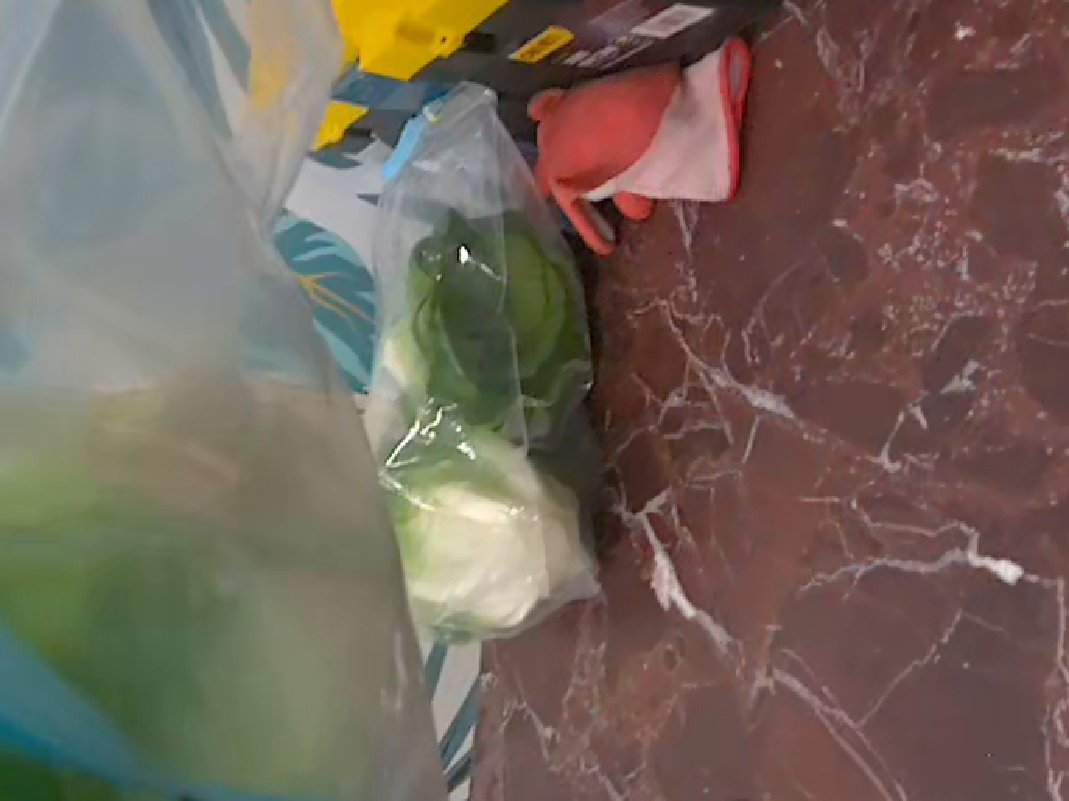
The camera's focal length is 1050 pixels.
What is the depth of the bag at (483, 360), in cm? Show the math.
True size ≈ 11.9 cm
Opposite edges: (373, 370), (587, 352)
Size in pixels = √((587 - 373)² + (370 - 352)²) = 215 px
Depth = focal length × true size / size in pixels = 1050 × 11.9 / 215 = 58.1 cm
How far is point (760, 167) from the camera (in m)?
0.465
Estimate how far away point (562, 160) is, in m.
0.548
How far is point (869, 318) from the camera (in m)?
0.397
